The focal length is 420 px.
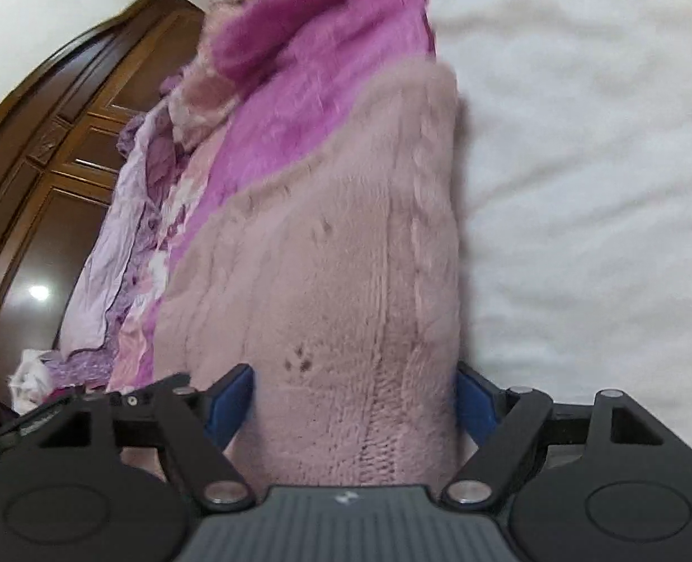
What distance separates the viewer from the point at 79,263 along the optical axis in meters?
1.007

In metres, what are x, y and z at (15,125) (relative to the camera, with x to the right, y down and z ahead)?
(-1.126, -0.521, 1.005)

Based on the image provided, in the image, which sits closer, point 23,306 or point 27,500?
point 27,500

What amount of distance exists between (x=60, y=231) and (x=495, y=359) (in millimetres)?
1258

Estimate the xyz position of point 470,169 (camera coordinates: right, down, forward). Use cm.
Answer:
(6.2, -5.5, 19.5)

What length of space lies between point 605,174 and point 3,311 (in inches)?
51.34

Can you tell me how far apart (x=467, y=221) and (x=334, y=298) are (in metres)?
0.082

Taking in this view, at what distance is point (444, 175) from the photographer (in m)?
0.158

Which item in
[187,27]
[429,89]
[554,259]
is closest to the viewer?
[554,259]

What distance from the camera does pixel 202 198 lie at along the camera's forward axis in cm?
58.1

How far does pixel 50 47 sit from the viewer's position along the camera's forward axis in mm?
1148

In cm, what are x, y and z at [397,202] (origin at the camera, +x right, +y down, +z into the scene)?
(1.8, -2.7, 14.2)

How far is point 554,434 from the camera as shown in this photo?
0.264 feet

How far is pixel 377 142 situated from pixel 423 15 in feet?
0.772

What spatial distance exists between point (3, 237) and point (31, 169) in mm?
252

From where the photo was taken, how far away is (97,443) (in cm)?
6.5

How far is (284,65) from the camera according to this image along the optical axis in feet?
1.795

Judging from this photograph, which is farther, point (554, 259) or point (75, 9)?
point (75, 9)

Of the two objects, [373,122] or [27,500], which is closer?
[27,500]

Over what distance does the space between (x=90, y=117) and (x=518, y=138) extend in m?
1.458

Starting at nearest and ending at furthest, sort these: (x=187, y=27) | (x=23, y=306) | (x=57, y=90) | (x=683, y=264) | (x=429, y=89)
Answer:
1. (x=683, y=264)
2. (x=429, y=89)
3. (x=23, y=306)
4. (x=57, y=90)
5. (x=187, y=27)

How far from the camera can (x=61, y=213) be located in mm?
1020

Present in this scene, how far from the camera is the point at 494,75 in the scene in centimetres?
21.0
